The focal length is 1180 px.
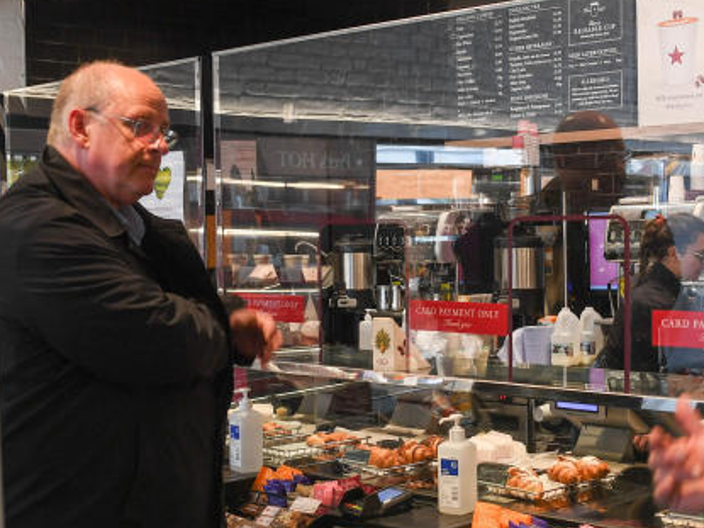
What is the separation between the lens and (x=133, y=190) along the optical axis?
2.69 metres

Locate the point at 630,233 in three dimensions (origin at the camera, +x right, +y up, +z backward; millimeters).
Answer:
(696, 77, -2920)

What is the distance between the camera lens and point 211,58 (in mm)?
4334

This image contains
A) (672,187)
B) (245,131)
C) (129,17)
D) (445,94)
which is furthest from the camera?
(129,17)

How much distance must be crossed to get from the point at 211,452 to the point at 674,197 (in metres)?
1.26

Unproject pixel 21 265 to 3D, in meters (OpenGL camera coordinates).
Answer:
(-0.66, -0.01, -2.44)

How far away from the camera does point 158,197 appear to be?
176 inches

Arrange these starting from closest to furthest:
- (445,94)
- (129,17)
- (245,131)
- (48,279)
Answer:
1. (48,279)
2. (445,94)
3. (245,131)
4. (129,17)

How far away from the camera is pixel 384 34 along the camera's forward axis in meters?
3.58

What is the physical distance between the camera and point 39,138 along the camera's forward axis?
19.1ft

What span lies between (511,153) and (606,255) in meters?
0.44

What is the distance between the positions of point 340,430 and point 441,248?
719 millimetres

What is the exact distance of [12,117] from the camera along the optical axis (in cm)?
589

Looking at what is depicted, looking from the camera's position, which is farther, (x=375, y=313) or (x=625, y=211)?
(x=375, y=313)

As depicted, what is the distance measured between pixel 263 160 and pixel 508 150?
1.03 m

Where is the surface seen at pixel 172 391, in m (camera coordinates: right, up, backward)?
(-0.38, -0.28, -2.57)

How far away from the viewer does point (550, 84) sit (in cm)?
314

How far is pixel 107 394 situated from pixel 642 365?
1260mm

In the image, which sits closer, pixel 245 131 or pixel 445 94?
pixel 445 94

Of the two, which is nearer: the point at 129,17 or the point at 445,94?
the point at 445,94

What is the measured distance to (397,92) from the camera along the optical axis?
3564mm

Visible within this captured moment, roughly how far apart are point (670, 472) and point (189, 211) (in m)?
2.91

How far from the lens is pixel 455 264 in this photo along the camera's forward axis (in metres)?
3.31
